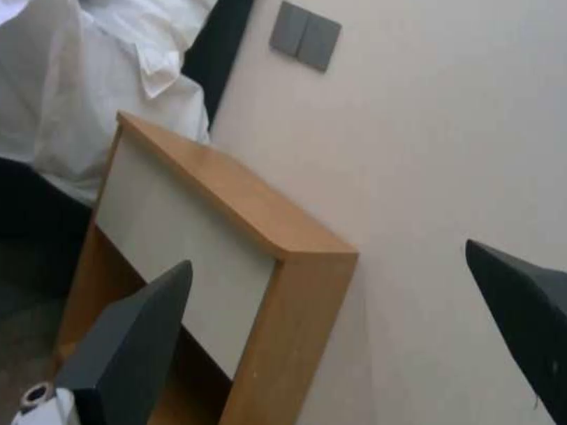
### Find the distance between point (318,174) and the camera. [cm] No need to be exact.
79cm

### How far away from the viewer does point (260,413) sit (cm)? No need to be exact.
56cm

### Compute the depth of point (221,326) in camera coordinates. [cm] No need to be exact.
49cm

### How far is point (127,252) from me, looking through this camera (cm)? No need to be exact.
60cm

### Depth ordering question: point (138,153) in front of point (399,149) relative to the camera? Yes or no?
yes

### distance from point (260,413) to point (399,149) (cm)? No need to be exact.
47cm

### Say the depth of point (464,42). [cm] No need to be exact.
65cm

